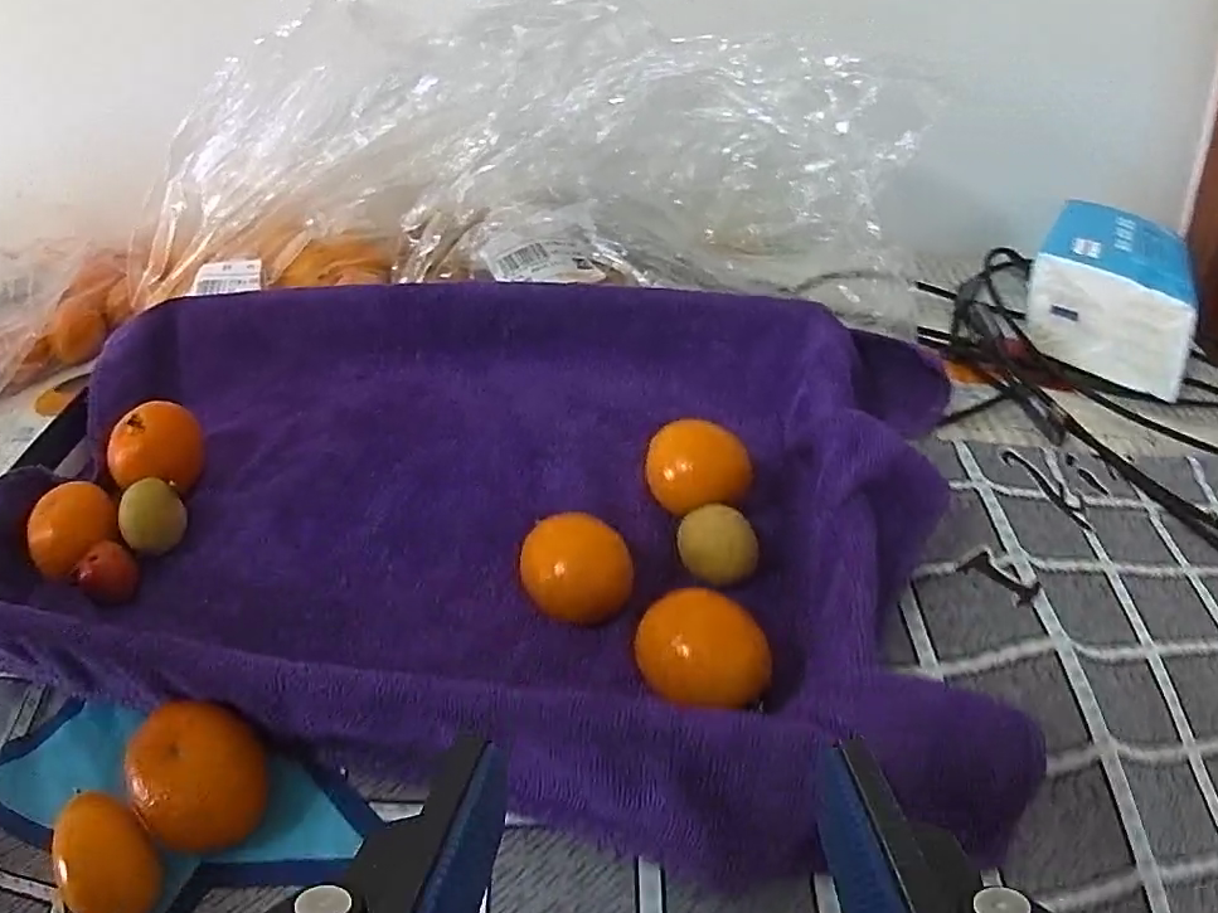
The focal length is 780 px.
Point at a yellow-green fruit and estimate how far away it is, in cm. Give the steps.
Position in the image: (717, 543)
Edge pixels: (701, 508), (733, 584)
Apparent span = sqrt((733 - 701)**2 + (584 - 508)**2) = 82 px
Physical span ~ 2.5 cm
Distance = focal length * physical span / apparent span = 780 * 2.5 / 82 = 23.8 cm
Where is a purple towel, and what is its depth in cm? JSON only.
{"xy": [421, 459], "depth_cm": 28.1}
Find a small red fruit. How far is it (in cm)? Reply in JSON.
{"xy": [108, 568], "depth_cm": 22.0}
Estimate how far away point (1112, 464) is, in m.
0.293
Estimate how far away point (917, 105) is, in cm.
34.0
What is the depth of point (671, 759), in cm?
16.7
